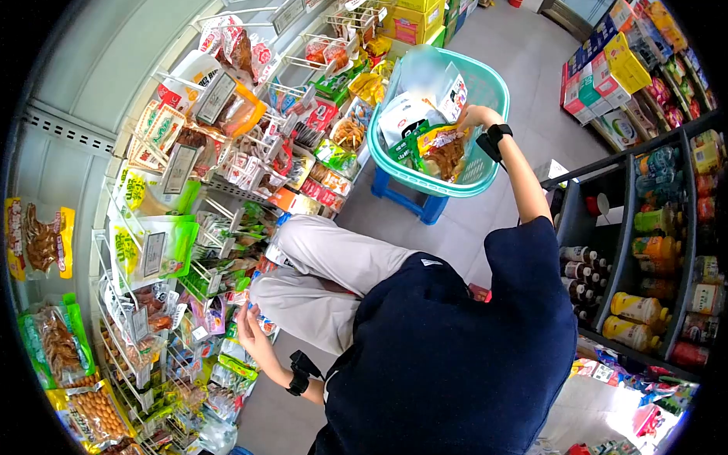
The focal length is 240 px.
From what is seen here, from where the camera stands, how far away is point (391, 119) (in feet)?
1.72

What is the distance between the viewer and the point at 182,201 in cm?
42.0

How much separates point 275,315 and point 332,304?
0.527ft

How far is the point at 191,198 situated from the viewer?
0.46 m

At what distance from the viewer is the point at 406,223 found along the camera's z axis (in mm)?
1176

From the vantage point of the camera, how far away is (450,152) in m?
0.64

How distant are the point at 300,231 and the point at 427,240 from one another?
2.339ft

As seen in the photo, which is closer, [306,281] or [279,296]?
[279,296]

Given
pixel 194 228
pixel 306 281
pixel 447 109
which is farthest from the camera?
pixel 306 281

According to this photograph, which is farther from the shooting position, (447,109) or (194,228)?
(447,109)

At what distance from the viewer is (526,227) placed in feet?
1.07

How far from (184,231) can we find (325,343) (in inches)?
17.89

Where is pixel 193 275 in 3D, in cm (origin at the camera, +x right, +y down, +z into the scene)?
(-53.8, 15.4, 60.1)

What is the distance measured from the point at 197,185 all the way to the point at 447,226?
1.10 metres

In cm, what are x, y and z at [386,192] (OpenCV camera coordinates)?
(10.6, -16.4, 112.1)

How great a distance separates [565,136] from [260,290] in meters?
1.86

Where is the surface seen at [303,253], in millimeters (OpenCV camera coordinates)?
(-160, 69, 615)

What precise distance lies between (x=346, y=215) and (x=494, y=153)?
82.0cm

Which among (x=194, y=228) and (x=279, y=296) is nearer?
(x=194, y=228)

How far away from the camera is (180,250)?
17.61 inches

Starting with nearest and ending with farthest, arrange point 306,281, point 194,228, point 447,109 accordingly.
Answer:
point 194,228 < point 447,109 < point 306,281

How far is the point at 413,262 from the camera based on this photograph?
1.947 feet

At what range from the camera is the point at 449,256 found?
42.77 inches
